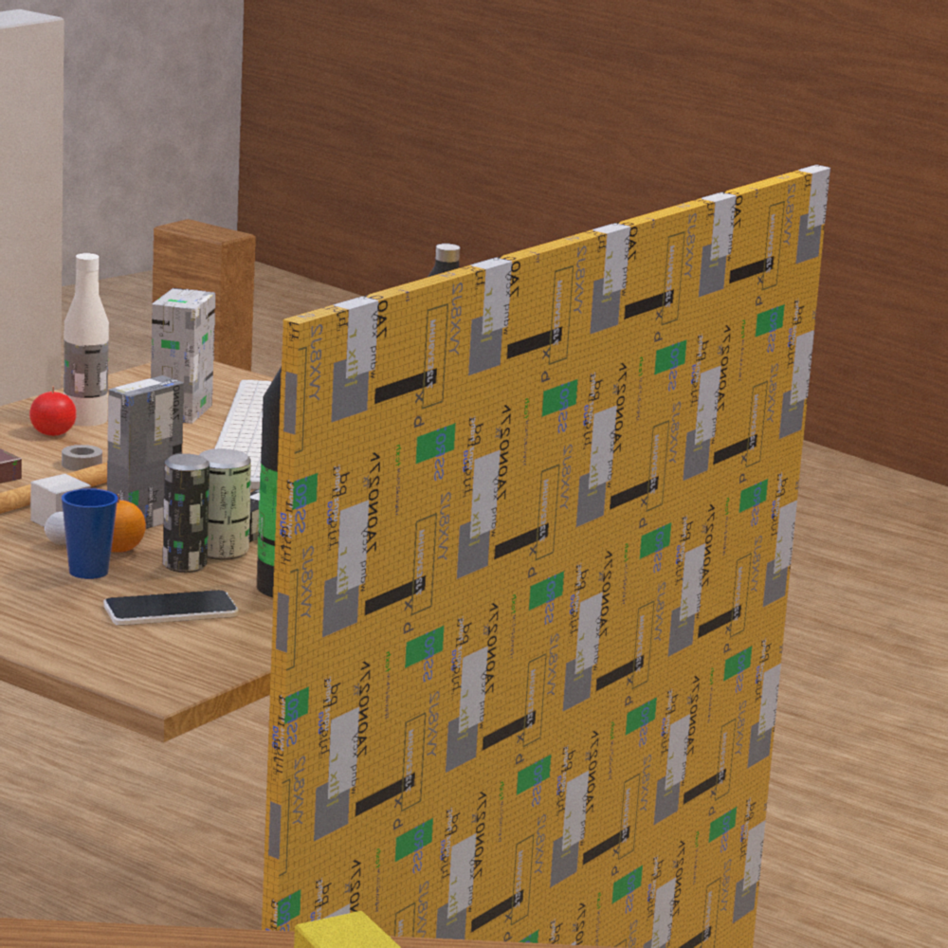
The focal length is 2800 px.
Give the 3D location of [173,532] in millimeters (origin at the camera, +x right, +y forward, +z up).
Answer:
(-355, 3297, -69)

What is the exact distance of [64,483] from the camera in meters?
3.433

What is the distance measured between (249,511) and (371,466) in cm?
58.2

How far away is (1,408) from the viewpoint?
3873mm

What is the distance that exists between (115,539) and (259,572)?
19.5 centimetres

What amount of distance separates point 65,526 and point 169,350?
61.0cm

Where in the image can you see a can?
(186, 513)

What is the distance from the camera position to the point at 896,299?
6.117 metres

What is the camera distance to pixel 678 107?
21.168ft

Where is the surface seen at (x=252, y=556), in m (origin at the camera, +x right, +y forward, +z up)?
(-0.268, 3.381, -0.099)

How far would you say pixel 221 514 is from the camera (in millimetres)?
3339

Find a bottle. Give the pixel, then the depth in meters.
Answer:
(86, 346), 3.782 meters

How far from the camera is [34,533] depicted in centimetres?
341.3

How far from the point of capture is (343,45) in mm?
7207

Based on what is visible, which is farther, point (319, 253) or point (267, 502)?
point (319, 253)

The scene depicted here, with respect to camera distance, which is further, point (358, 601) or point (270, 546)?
point (270, 546)

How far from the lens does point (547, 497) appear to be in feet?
10.193

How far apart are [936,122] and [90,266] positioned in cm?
269.7

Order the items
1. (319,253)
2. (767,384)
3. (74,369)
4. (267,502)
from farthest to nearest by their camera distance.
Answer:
(319,253)
(74,369)
(767,384)
(267,502)
